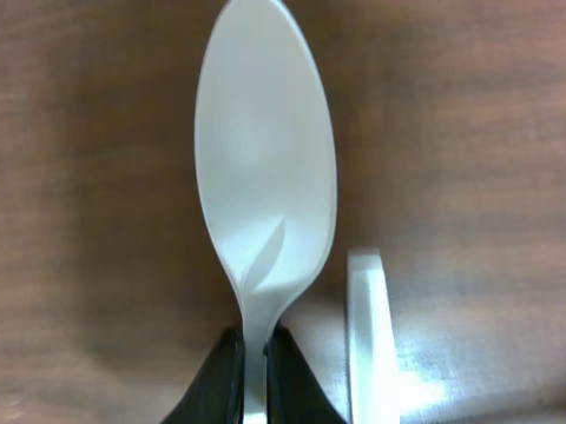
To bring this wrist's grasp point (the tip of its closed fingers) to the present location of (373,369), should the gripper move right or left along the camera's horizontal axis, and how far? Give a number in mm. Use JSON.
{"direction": "right", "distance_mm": 31}

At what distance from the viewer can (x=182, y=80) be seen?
86 mm

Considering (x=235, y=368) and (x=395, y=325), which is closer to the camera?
(x=235, y=368)

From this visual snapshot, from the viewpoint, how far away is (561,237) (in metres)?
0.093

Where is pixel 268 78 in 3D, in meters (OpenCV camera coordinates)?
(-0.003, -0.030, 0.085)

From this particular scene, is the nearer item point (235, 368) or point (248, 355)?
point (235, 368)

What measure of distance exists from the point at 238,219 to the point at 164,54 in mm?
42

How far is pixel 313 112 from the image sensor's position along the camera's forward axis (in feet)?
0.283

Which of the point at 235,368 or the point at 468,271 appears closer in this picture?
the point at 235,368

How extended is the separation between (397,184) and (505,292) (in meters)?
0.037

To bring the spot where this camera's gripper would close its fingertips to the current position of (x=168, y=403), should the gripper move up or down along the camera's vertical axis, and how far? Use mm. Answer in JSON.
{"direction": "down", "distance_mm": 18}

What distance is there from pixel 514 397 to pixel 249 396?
67mm

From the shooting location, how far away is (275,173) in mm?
88

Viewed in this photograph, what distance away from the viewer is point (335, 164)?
0.290 ft

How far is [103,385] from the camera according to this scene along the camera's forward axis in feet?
0.328

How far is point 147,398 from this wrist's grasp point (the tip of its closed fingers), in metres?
0.033

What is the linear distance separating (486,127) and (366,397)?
0.070 metres

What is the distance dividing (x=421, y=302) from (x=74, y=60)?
10.1 centimetres

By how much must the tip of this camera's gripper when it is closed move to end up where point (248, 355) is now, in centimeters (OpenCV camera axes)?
(0.0, 0.1, -0.2)

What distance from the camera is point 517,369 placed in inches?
3.89

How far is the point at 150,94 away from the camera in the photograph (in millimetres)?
87

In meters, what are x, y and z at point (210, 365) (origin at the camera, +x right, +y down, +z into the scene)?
(-0.014, 0.029, 0.070)

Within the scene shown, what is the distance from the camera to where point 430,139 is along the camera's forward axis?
0.293 feet

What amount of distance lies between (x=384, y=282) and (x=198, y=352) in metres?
0.050

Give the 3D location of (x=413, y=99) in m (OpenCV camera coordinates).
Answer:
(0.029, -0.025, 0.088)
